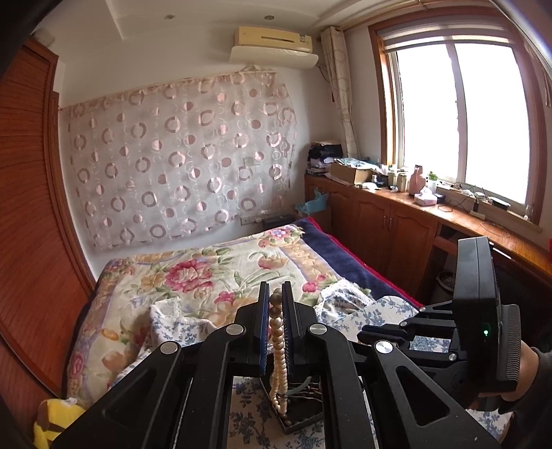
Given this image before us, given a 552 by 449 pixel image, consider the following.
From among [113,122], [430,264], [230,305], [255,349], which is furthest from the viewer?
[113,122]

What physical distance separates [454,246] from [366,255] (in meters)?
0.807

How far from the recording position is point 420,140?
1.380 meters

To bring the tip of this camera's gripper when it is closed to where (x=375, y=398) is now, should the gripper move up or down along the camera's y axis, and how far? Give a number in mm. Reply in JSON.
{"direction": "down", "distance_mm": 20}

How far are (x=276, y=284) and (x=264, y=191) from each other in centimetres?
131.6

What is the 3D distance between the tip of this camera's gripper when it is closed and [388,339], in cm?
13.3

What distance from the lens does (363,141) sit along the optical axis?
185.1 cm

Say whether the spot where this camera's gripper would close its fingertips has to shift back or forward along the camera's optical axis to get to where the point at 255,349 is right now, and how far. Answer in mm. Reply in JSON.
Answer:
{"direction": "back", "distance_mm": 58}

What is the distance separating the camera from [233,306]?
0.838m

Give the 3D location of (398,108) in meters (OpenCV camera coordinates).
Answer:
(1.122, -1.150, 1.444)

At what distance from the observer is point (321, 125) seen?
6.866ft

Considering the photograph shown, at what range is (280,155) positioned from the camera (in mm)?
2025

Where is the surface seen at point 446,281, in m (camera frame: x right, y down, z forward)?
(1.281, 0.348, 1.177)

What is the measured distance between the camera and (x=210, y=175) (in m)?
1.852

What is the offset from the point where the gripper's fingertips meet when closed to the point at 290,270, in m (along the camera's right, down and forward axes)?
(0.075, 0.144, 0.939)

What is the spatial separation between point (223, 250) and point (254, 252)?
19.8 cm

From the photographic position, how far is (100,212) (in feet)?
4.874

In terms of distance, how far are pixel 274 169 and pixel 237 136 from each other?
495 millimetres

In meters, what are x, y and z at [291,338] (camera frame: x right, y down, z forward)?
(0.006, 0.041, 0.078)

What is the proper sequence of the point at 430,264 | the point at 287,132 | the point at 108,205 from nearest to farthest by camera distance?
1. the point at 430,264
2. the point at 108,205
3. the point at 287,132

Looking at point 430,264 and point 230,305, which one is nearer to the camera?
point 230,305

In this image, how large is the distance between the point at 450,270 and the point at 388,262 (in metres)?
0.567

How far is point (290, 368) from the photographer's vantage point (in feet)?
0.216

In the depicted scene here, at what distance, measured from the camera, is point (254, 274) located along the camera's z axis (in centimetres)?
106.9

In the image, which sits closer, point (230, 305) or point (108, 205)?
point (230, 305)

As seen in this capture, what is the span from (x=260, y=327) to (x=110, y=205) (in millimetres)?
2113
